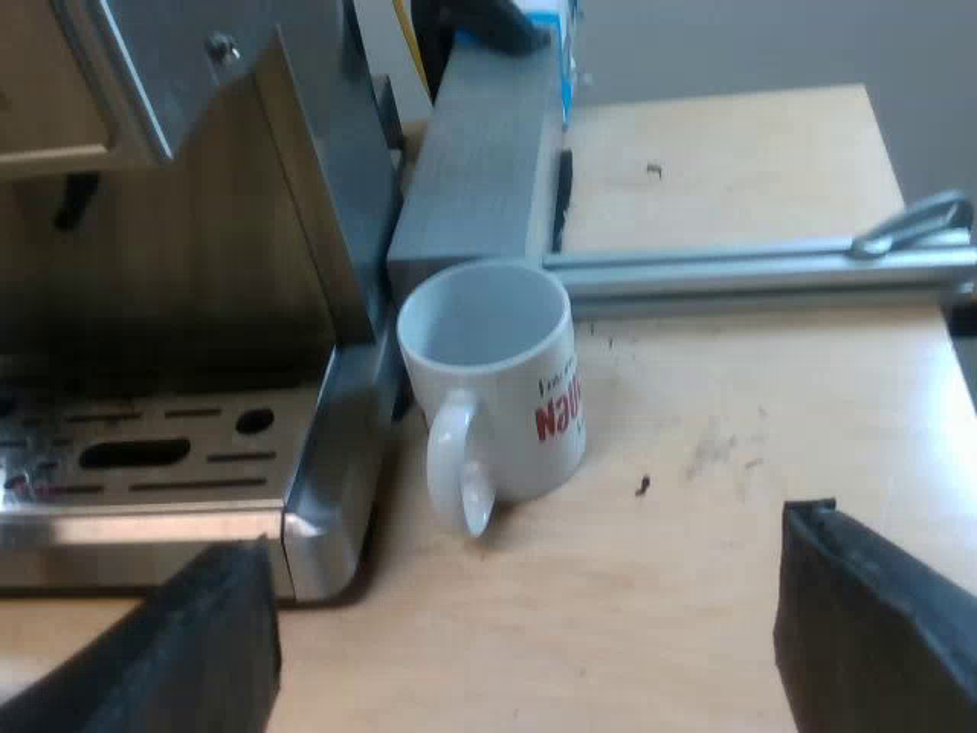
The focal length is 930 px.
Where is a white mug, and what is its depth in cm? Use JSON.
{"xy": [486, 327], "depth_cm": 47.2}
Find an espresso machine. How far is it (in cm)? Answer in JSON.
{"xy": [202, 190], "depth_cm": 43.9}
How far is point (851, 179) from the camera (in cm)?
63.0
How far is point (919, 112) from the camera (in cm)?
120.2
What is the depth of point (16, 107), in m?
0.290
